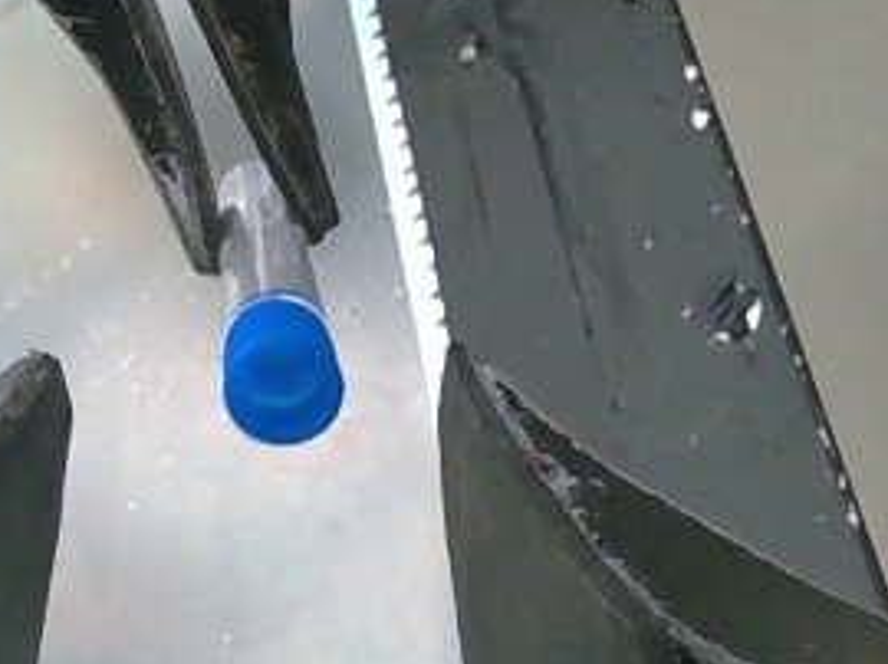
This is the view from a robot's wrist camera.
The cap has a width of 0.012 m.
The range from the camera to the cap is 0.135 m.
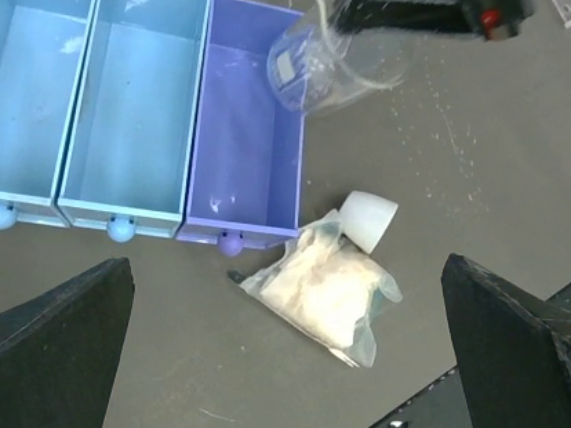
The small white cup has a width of 0.038 m.
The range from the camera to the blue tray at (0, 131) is 0.382 m.
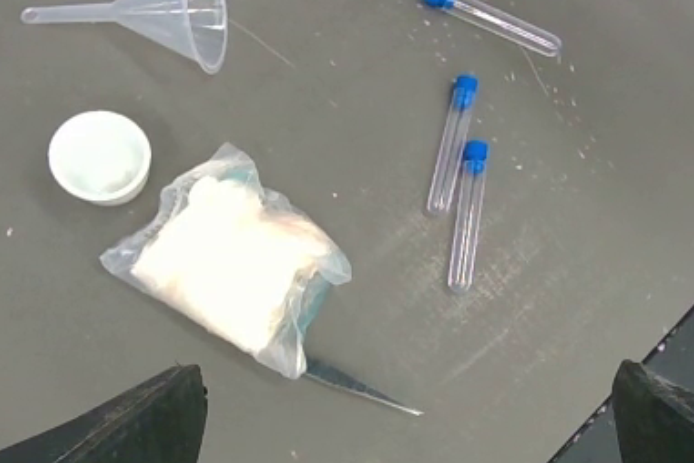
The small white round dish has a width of 0.045 m.
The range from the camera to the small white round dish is 0.344 m.
